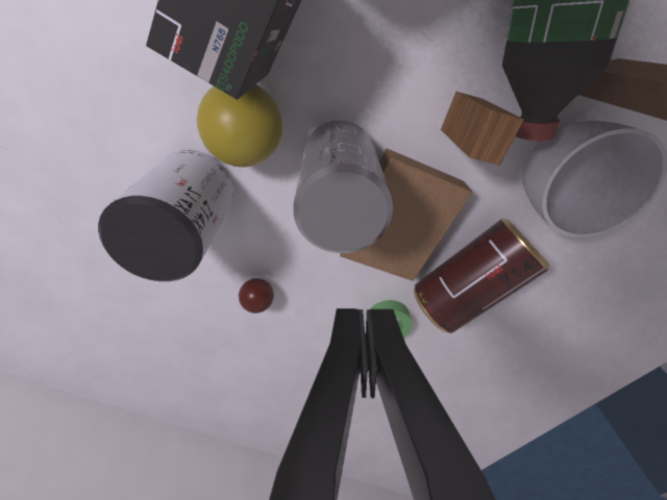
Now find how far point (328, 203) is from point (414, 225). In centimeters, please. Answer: 14 centimeters
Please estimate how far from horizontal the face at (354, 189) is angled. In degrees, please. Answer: 0 deg
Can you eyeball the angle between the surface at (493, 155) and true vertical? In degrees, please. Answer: 90 deg
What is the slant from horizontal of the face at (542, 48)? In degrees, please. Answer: 43 deg
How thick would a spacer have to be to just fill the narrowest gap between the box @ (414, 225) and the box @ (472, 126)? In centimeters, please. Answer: 3 centimeters
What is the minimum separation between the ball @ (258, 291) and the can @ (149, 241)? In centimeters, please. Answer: 8 centimeters
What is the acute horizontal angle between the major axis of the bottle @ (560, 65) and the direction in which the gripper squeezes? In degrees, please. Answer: 87 deg
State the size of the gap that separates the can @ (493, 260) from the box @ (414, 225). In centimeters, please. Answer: 1 centimeter
